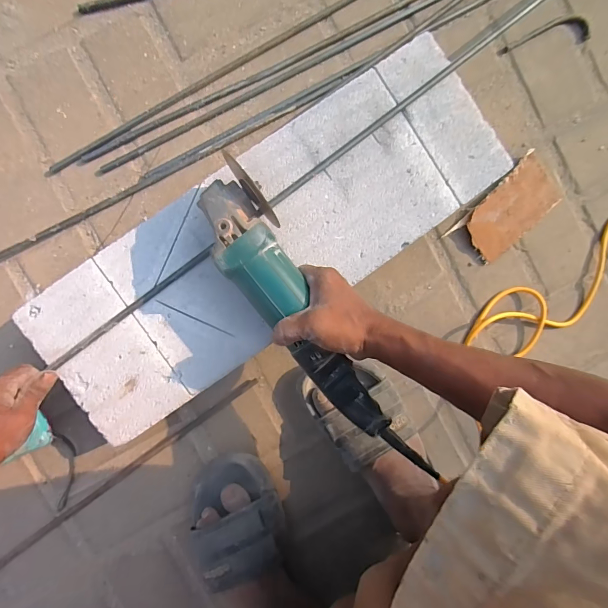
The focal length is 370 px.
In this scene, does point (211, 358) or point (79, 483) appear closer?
point (211, 358)

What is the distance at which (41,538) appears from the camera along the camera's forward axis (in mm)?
489

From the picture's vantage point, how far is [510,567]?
12.2 cm

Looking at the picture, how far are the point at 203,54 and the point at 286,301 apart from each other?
1.233 feet

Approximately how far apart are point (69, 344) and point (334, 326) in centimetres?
31.6

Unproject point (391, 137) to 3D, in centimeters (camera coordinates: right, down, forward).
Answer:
(10.5, -20.1, 45.8)

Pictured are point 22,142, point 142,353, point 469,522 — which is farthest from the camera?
point 22,142

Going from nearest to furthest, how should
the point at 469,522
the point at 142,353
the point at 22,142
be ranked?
the point at 469,522, the point at 142,353, the point at 22,142

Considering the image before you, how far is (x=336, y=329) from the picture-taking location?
34.5cm

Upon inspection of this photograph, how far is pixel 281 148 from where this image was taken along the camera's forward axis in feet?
1.458

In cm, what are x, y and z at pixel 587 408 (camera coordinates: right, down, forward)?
(20.5, 7.6, 27.2)

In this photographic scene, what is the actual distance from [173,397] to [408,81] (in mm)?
472

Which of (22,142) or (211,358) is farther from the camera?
(22,142)

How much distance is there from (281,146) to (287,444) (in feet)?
1.297

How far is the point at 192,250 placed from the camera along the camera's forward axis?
43.8cm

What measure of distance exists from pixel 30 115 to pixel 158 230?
254 millimetres

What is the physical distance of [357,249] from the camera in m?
0.458

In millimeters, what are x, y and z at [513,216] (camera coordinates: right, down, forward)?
(301, -125, 546)

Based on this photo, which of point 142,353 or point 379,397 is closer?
point 142,353

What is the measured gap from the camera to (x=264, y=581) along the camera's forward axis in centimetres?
44.0

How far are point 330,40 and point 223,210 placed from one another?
333mm

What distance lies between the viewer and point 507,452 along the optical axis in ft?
0.440

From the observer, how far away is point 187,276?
1.439ft
